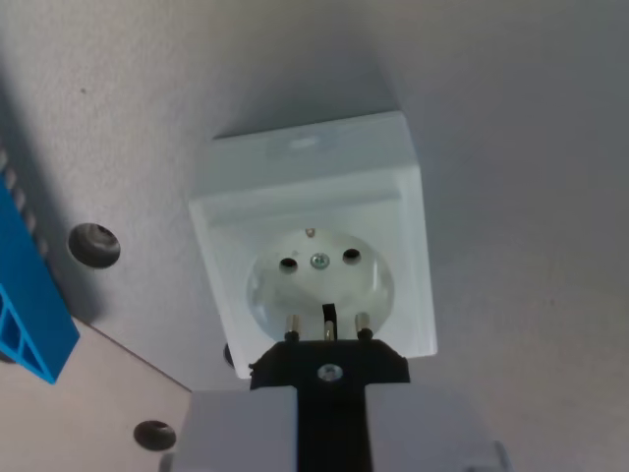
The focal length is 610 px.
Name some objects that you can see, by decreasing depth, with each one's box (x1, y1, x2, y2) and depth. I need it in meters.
blue plastic part: [0, 184, 80, 384], 0.196 m
white power socket: [190, 113, 436, 379], 0.152 m

